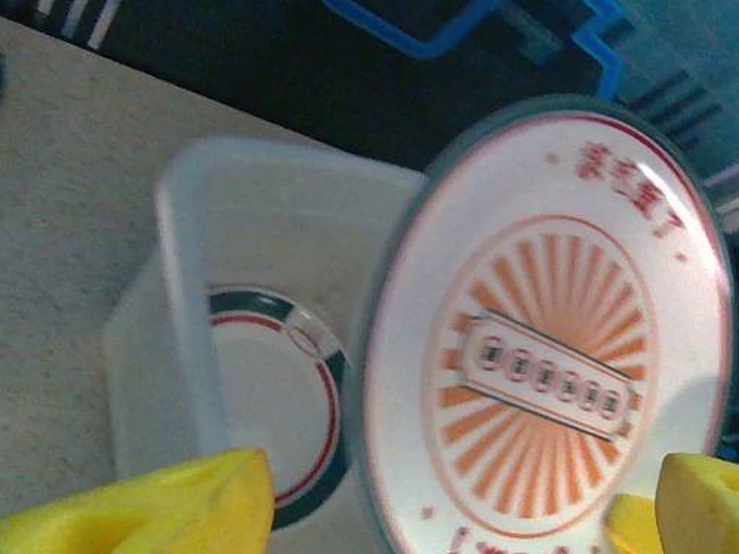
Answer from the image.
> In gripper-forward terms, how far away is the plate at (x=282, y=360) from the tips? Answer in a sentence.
That'd be 301 millimetres.
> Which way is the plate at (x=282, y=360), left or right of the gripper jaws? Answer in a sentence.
The answer is left.
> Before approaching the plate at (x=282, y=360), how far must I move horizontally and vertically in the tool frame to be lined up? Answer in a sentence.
It's 142 millimetres to the left and 195 millimetres down.
